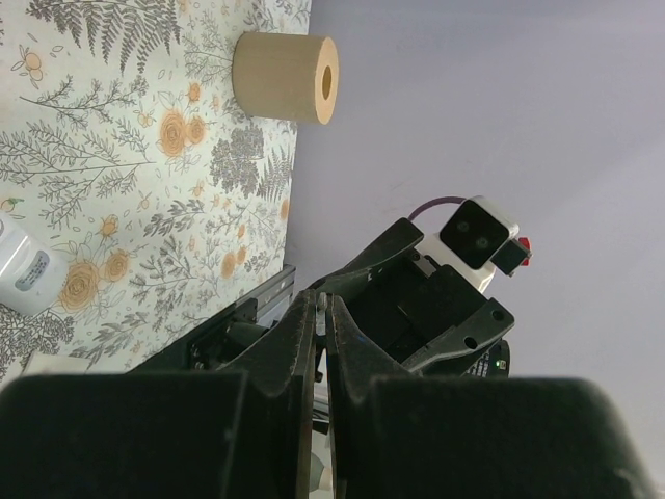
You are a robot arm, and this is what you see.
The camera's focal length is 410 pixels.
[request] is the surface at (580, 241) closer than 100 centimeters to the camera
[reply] yes
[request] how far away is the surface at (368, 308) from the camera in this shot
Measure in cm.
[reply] approximately 28 centimeters
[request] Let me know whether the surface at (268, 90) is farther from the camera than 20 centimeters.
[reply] yes
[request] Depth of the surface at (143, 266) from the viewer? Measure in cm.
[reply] approximately 40 centimeters
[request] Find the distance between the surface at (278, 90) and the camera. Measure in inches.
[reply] approximately 19 inches
